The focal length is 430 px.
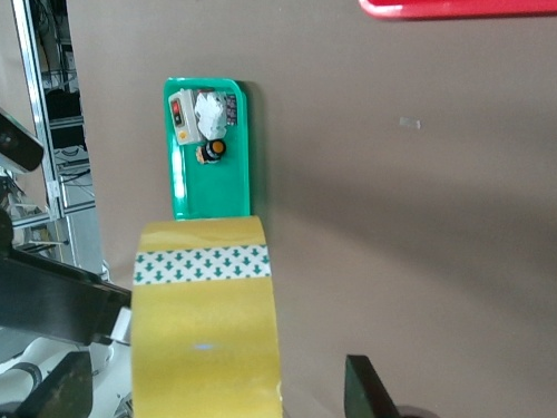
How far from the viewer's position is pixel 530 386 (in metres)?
0.51

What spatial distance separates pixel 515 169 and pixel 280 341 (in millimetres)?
546

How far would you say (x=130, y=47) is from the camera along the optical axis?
39.93 inches

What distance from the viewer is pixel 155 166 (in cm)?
106.8

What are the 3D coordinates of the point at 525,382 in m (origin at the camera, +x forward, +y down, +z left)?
(0.509, 0.199, -0.282)

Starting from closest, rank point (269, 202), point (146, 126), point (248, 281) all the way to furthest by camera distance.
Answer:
point (248, 281) → point (269, 202) → point (146, 126)

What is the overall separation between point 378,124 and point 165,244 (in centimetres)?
44.4

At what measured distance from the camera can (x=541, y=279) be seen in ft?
1.54

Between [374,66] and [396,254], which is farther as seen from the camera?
[396,254]

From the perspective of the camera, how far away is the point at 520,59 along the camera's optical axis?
1.417ft

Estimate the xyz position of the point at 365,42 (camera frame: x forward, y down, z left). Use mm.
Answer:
(551, -211, -110)

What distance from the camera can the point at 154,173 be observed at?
1.08 meters

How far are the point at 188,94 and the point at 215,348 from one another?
0.72m

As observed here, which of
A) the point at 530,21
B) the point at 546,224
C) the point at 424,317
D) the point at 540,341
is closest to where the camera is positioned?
the point at 530,21

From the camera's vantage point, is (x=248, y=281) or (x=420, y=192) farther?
(x=420, y=192)

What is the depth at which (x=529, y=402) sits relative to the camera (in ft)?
1.68

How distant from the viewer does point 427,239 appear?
555 millimetres

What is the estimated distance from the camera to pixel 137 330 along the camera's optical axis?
145 millimetres

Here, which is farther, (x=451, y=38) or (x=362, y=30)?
(x=362, y=30)

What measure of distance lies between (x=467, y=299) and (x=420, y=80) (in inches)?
10.54

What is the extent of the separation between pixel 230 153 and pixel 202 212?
176 mm

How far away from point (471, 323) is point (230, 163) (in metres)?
0.48

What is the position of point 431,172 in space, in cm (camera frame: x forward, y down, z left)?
(53.0, -4.4, -18.3)
